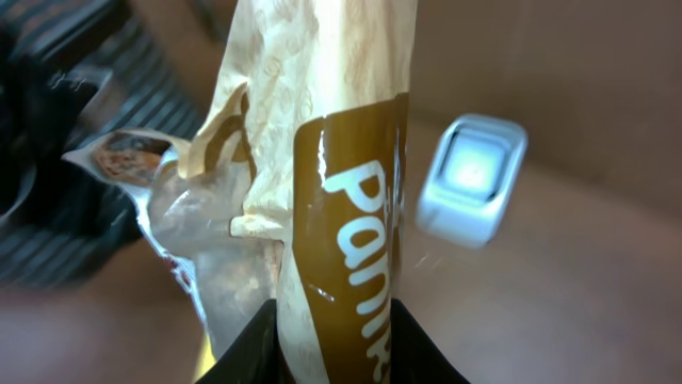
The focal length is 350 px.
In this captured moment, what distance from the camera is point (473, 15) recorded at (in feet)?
1.195

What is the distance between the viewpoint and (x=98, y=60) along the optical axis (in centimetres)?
40.9

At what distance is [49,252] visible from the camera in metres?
0.452

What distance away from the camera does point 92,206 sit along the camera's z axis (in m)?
0.467

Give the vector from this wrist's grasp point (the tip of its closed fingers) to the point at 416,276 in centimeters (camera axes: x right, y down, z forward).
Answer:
(9.7, 7.2, 33.2)

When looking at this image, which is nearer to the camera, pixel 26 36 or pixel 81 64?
pixel 26 36

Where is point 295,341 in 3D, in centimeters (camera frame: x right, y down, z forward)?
(-0.8, 2.8, 6.3)

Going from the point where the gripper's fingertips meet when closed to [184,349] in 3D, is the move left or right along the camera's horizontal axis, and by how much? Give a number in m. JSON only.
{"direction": "left", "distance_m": 0.198}

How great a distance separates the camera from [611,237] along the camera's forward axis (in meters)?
0.399

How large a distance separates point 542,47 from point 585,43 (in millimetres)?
37

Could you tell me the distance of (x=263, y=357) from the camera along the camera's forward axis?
2.53 inches

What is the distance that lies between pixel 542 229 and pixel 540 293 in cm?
8.0

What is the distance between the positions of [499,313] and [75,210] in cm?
54.2

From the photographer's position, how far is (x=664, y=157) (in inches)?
13.81

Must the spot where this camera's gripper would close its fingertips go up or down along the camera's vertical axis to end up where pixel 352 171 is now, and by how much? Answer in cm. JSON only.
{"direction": "up", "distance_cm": 3.8}

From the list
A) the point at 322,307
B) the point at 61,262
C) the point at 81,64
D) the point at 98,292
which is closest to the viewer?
the point at 322,307

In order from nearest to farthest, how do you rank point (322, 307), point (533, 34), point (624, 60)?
point (322, 307) → point (624, 60) → point (533, 34)

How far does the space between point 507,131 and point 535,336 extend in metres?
0.226

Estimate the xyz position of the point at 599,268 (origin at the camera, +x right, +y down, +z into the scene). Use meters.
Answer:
(0.294, 0.088, 0.385)

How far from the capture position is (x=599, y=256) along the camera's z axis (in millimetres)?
392

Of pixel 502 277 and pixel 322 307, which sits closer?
pixel 322 307

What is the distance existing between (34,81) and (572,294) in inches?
24.77

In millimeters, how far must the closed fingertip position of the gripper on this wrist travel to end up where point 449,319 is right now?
344

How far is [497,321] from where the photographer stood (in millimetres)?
382

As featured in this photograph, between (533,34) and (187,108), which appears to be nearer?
(533,34)

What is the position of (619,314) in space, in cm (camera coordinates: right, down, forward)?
(29.6, 13.0, 36.0)

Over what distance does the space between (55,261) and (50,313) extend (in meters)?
0.116
